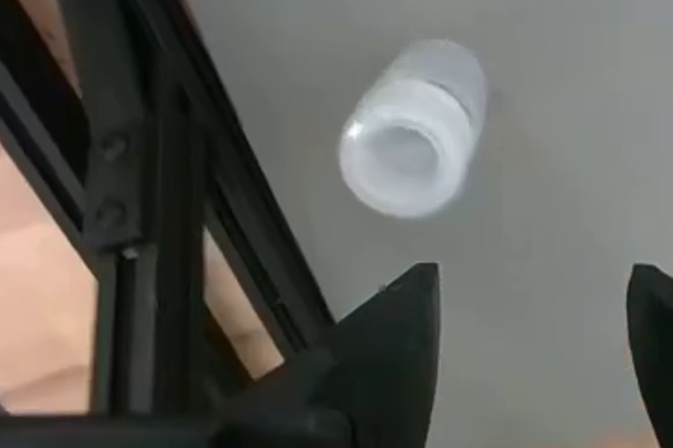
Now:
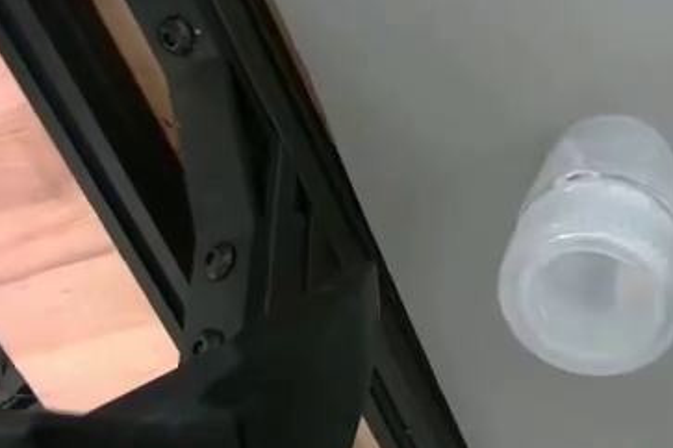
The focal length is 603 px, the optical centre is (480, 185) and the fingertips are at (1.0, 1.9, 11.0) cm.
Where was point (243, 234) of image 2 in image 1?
[135, 123]
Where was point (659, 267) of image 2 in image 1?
[452, 144]
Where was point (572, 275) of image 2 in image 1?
[392, 142]
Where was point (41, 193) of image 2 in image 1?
out of view
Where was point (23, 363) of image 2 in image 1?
out of view
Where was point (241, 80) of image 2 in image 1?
out of view
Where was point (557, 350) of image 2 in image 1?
[375, 197]
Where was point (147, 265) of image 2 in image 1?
[37, 165]
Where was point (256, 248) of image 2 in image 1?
[147, 139]
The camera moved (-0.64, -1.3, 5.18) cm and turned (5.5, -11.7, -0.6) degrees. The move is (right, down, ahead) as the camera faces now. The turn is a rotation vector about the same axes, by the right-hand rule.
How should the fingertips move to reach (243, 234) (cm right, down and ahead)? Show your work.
In image 1: (135, 123)
Lens distortion: small
Corrected for the turn = (135, 123) rotated by (-5.5, 11.7, 0.6) degrees = (285, 181)
Parallax in y = 181 - 234 = -53 px
Pixels from centre = 181 - 185 = -4 px
Depth = (focal length * move down - pixels from centre * move ahead) / parallax = (603 * (-1.3) - (-4) * 5.18) / (-53) = (-783.9 - (-20.72)) / (-53) = -763.18 / (-53) = 14.4 cm
Right of the camera = (x - centre x) * depth / focal length = (243 - 480) * 14.4 / 603 = -5.7 cm
Down from the camera = (y - centre y) * depth / focal length = (234 - 185) * 14.4 / 603 = 1.2 cm
From the fingertips = (right, down, depth) - fingertips = (-5.7, 1.2, 14.4) - (1.0, 1.9, 11.0) = (-6.7, -0.7, 3.4) cm
Is that point where the fingertips would close? no
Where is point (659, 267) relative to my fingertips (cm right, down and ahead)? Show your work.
In image 1: (452, 144)
Lens distortion: small
Corrected for the turn = (452, 144) rotated by (-5.5, 11.7, 0.6) degrees = (576, 202)
Parallax in x = 576 - 659 = -83 px
Pixels from centre = 576 - 480 = 96 px
Depth = (focal length * move right - pixels from centre * move ahead) / parallax = (603 * (-0.64) - 96 * 5.18) / (-83) = (-385.92 - 497.28) / (-83) = -883.2 / (-83) = 10.6 cm
Right of the camera = (x - centre x) * depth / focal length = (659 - 480) * 10.6 / 603 = 3.1 cm
Down from the camera = (y - centre y) * depth / focal length = (267 - 185) * 10.6 / 603 = 1.4 cm
From the fingertips = (right, down, depth) - fingertips = (3.1, 1.4, 10.6) - (1.0, 1.9, 11.0) = (2.1, -0.5, -0.4) cm
Is that point where the fingertips would close? maybe
